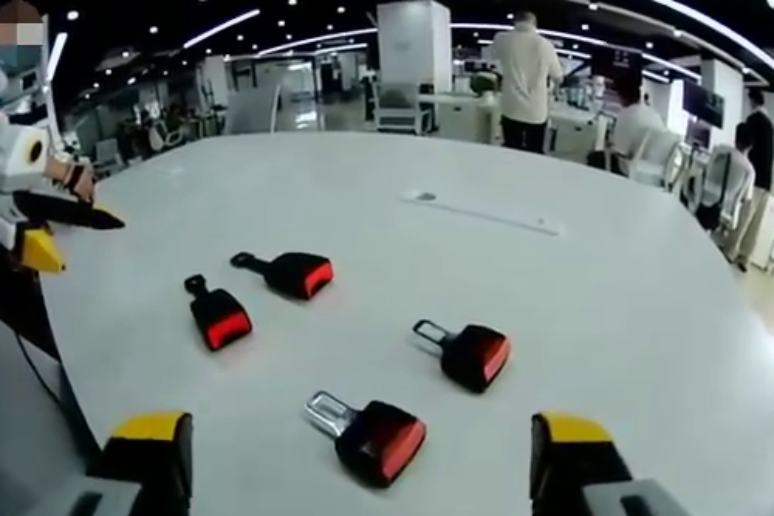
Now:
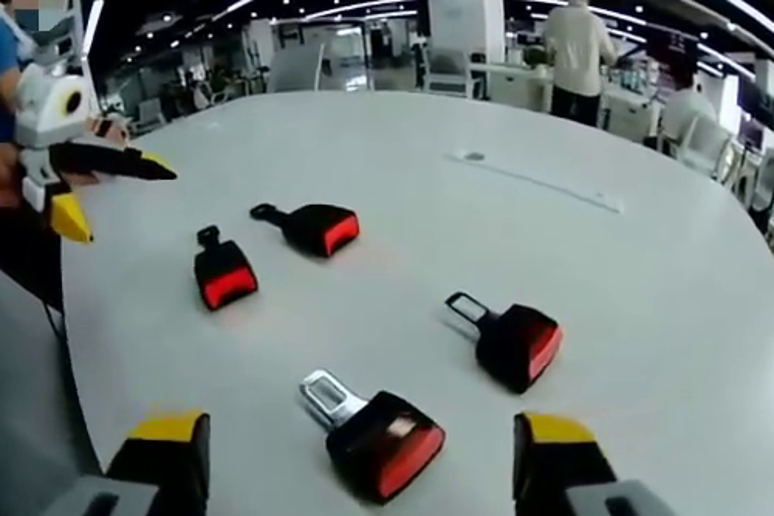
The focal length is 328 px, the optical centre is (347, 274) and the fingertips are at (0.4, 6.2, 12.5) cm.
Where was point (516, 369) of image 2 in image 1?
[474, 375]
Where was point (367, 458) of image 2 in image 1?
[369, 451]
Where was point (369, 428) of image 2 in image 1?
[367, 429]
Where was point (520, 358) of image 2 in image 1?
[477, 366]
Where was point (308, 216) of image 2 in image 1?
[287, 263]
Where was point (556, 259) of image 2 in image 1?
[503, 284]
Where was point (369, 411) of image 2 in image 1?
[365, 416]
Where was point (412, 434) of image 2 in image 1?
[403, 431]
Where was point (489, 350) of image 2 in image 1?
[452, 363]
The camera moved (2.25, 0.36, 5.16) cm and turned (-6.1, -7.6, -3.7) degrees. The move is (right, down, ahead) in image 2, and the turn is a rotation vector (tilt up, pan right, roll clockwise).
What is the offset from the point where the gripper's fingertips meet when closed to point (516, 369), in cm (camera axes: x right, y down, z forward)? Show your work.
In image 1: (474, 375)
Lens distortion: large, but it has little effect on this depth
With the camera's turn undone = (474, 375) rotated by (6.1, 7.6, 3.7) degrees = (516, 352)
Shift in y = 352 − 369 = -17 px
Pixels from centre = 352 − 274 = 78 px
Depth = (focal length × move down − pixels from centre × move ahead) / shift = (328 × 0.36 − 78 × 5.16) / (-17) = (118.08 − 402.48) / (-17) = -284.4 / (-17) = 16.7 cm
Right of the camera ≈ 9.8 cm
Down from the camera ≈ 5.5 cm
From the fingertips = (right, down, depth) − fingertips = (9.8, 5.5, 16.7) − (0.4, 6.2, 12.5) = (9.4, -0.7, 4.2) cm
If I closed now, would that point be between the fingertips? no
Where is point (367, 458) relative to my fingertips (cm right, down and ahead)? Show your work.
In image 1: (369, 451)
Lens distortion: large, but it has little effect on this depth
With the camera's turn undone = (369, 451) rotated by (6.1, 7.6, 3.7) degrees = (401, 413)
Shift in y = 413 − 458 = -45 px
Pixels from centre = 413 − 274 = 139 px
Depth = (focal length × move down − pixels from centre × move ahead) / shift = (328 × 0.36 − 139 × 5.16) / (-45) = (118.08 − 717.24) / (-45) = -599.16 / (-45) = 13.3 cm
Right of the camera ≈ 0.9 cm
Down from the camera ≈ 8.4 cm
From the fingertips = (right, down, depth) − fingertips = (0.9, 8.4, 13.3) − (0.4, 6.2, 12.5) = (0.5, 2.2, 0.8) cm
If I closed now, would that point be between the fingertips? no
